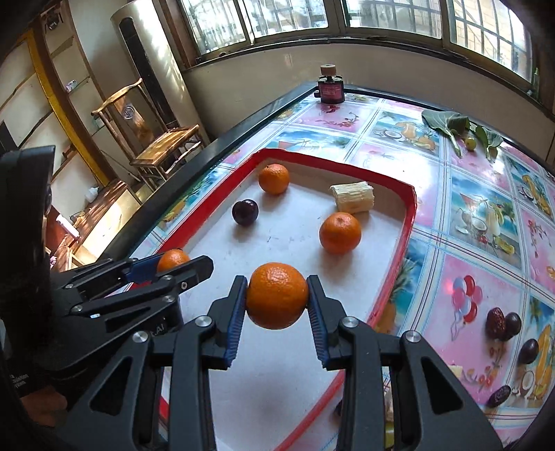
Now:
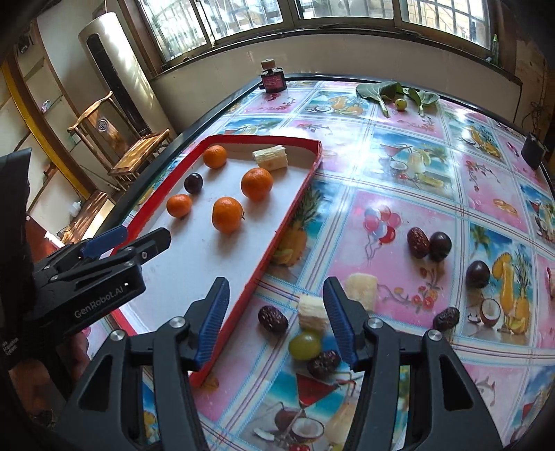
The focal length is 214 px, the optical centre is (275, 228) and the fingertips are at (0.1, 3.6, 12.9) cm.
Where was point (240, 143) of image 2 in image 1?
[306, 165]
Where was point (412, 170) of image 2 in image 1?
[490, 232]
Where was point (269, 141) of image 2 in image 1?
[346, 171]
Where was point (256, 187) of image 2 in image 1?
[342, 240]
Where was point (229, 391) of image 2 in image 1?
out of view
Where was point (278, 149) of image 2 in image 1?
[364, 188]
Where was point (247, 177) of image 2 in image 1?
[333, 226]
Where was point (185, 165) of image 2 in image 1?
[232, 182]
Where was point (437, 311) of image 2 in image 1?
[493, 389]
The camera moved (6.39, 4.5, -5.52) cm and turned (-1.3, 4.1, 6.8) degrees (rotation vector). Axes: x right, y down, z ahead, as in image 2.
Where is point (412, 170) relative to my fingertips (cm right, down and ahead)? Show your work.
Same point in image 1: (490, 232)
Lens distortion: too large to triangulate
Depth ≈ 22.3 cm
Right of the camera ≈ 17.4 cm
Down from the camera ≈ -7.3 cm
From the fingertips = (right, down, depth) - fingertips = (17.4, -7.3, 22.3) - (0.1, 3.6, 12.9) = (17.3, -10.9, 9.4) cm
Would the fingertips close on that exact spot? no
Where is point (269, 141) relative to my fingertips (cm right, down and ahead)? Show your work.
Same point in image 1: (346, 171)
Lens distortion: too large to triangulate
Depth ≈ 27.9 cm
Right of the camera ≈ -0.8 cm
Down from the camera ≈ -12.1 cm
From the fingertips = (right, down, depth) - fingertips = (-0.8, -12.1, 27.9) - (0.1, 3.6, 12.9) = (-0.9, -15.7, 15.0) cm
Would the fingertips close on that exact spot? no
